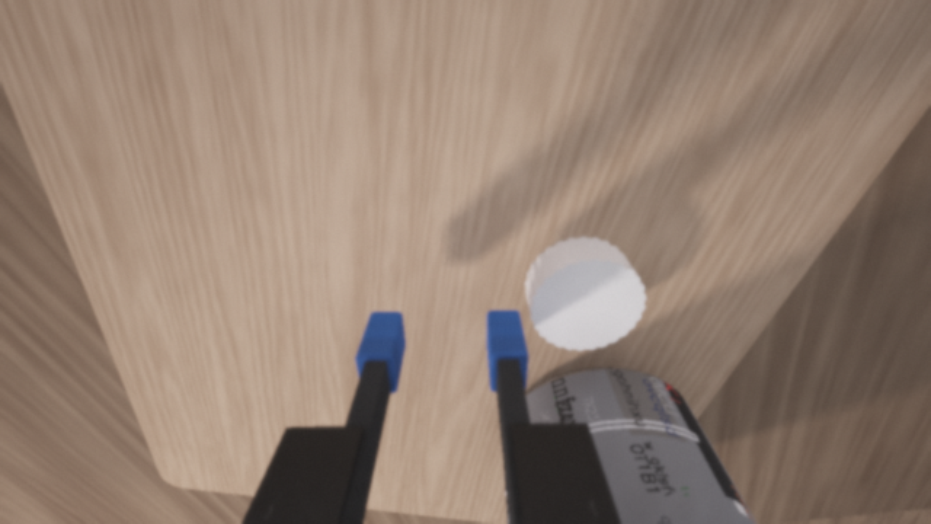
| the cap depth (millimeters) | 108 |
| hand lateral shift for the cap (millimeters) | right: 39 |
| axial distance tip to the spot at pixel (696,121) (millimeters) | 13 |
